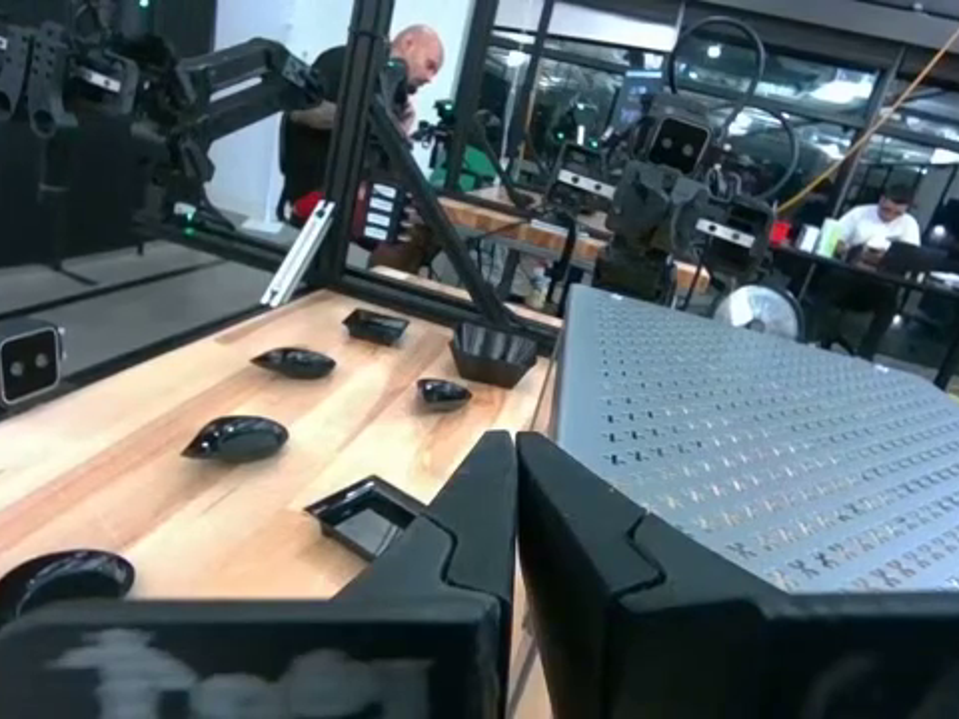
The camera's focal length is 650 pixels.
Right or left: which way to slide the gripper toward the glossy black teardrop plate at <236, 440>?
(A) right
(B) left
B
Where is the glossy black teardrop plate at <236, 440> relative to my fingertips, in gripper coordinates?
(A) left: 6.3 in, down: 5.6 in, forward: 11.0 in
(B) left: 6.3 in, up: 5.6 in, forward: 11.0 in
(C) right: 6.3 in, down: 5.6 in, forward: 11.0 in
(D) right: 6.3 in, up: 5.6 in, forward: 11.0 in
A
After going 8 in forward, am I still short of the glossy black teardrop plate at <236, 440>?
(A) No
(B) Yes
B
